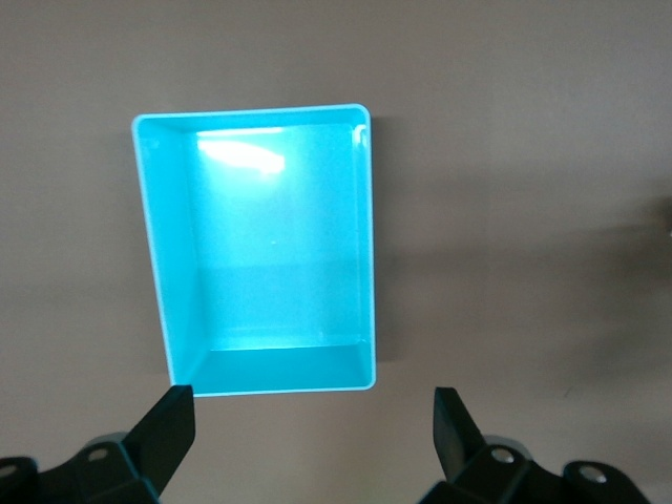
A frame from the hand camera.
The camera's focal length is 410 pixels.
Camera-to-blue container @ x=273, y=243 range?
Close to 54.4 cm.
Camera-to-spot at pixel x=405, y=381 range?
Close to 59.7 cm.
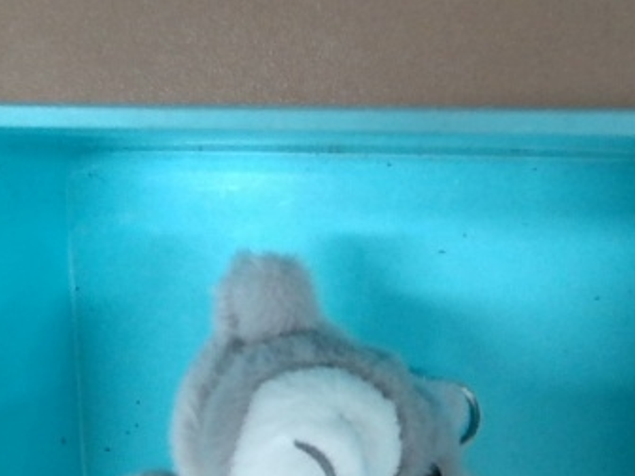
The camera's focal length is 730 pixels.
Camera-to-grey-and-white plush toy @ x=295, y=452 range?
Close to 12.6 cm.
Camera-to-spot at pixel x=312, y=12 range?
Close to 21.6 cm.
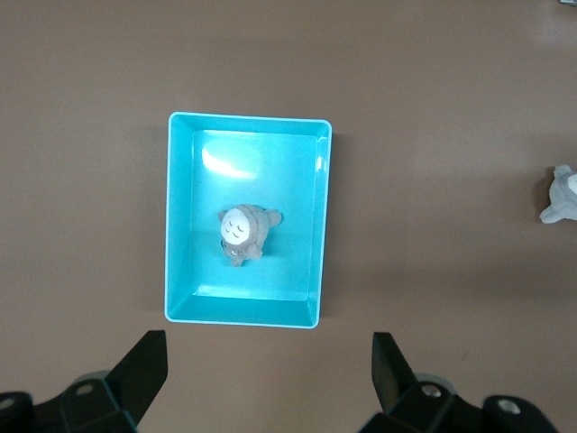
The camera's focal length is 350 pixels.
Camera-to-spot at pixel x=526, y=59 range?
Close to 61.1 cm.
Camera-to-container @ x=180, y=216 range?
Close to 58.1 cm.
